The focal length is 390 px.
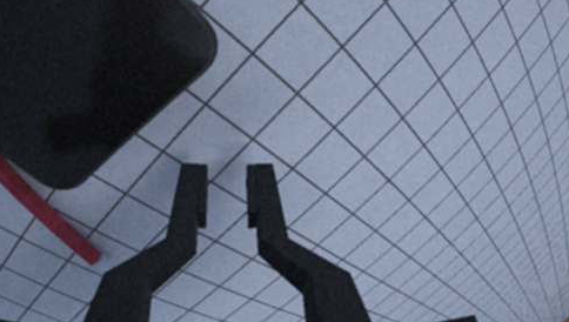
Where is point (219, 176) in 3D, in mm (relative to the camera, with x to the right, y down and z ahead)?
(-23, 6, 140)

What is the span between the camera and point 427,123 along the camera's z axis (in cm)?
16.0

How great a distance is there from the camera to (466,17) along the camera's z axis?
13.7 cm

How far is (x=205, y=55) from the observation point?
0.105 meters

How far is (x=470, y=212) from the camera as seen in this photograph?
213mm

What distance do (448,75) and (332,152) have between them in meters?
0.058

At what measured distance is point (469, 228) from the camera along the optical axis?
0.223 metres

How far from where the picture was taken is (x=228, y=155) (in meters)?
0.136

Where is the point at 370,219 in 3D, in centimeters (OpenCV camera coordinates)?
(4.1, 2.7, 18.2)

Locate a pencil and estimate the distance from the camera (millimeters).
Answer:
(33,200), 113 millimeters

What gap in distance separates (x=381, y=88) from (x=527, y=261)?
0.272 metres

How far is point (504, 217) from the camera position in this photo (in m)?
0.235

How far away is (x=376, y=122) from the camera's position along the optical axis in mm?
150

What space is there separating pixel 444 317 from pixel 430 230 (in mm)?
140
